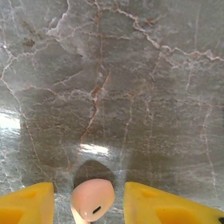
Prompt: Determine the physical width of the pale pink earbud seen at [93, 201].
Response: My estimate is 1.5 cm.

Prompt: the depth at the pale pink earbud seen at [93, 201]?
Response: 8.8 cm.

